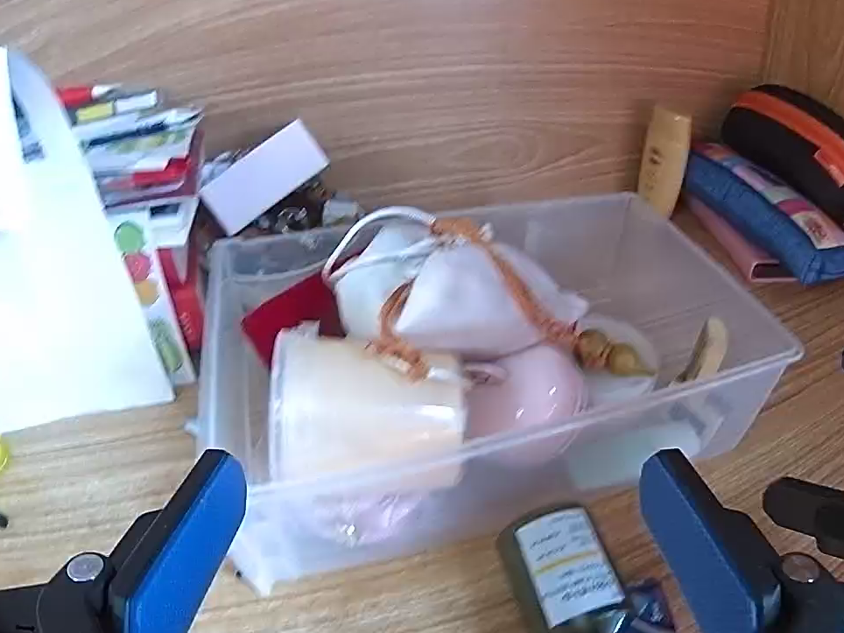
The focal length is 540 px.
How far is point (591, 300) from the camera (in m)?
0.353
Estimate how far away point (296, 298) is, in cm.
24.3
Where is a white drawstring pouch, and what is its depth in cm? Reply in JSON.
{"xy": [460, 306], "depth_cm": 17.4}
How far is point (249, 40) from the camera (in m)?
0.300
